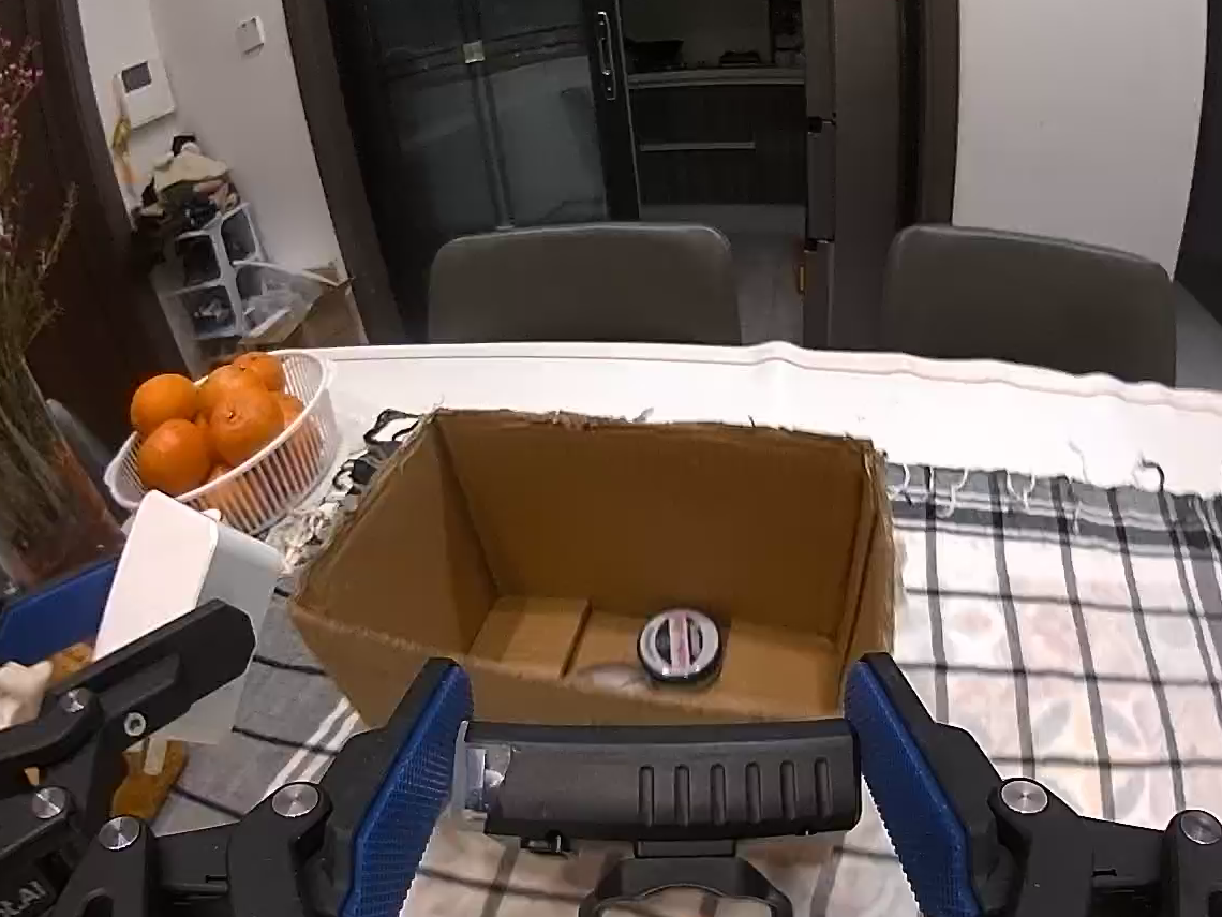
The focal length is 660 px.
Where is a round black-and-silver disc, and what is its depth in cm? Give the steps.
Position in the image: (681, 648)
Edges: (636, 646), (723, 646)
Size in pixels = 723 - 636 = 87 px
True size: about 4.9 cm
Depth = focal length * true size / size in pixels = 660 * 4.9 / 87 = 37.2 cm
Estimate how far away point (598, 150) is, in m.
1.434
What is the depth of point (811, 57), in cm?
129.4
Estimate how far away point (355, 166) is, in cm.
152.4
